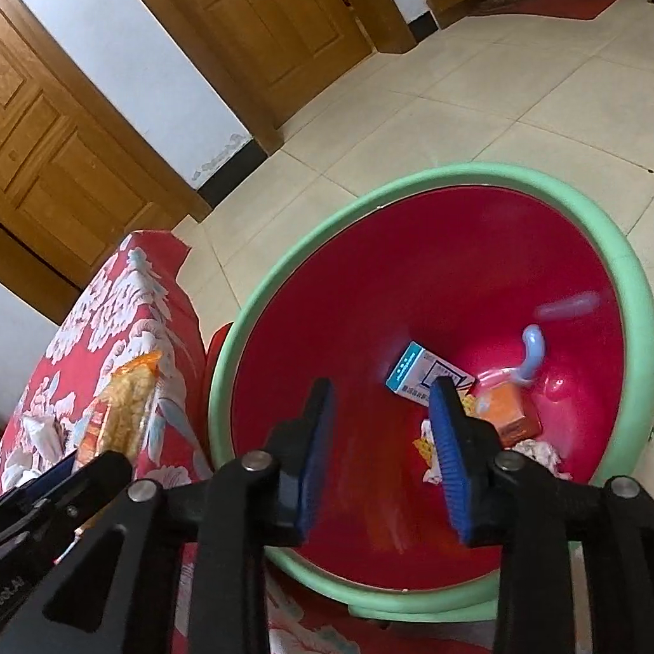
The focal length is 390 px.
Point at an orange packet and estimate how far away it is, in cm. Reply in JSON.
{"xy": [509, 414], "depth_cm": 32.1}
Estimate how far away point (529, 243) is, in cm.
22.6
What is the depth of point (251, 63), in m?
1.607
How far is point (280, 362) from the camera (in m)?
0.270
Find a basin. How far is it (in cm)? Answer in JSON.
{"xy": [630, 261], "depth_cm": 12.8}
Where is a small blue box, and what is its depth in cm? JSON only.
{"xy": [423, 373], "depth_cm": 35.6}
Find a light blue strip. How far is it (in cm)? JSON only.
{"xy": [534, 350], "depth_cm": 33.0}
